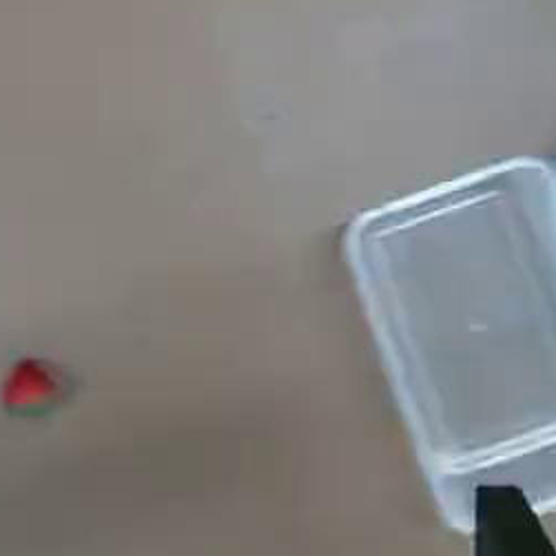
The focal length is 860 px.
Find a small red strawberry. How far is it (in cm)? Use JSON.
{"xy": [32, 388], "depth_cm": 55.0}
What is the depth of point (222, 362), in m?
0.565
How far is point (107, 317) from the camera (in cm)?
56.6
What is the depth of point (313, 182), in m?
0.560
